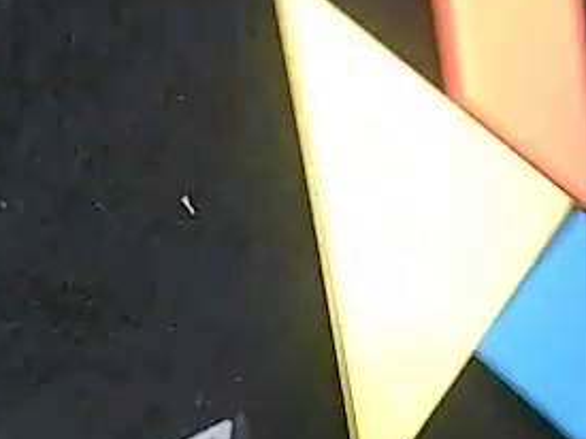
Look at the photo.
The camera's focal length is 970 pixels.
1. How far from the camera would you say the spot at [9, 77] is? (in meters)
0.164 m
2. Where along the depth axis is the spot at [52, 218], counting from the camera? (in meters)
0.167 m
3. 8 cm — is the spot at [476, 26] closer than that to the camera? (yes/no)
No
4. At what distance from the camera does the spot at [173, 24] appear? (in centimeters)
16.9 cm
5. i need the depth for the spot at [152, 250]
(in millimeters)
171 mm
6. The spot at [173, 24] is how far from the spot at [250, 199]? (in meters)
0.033 m
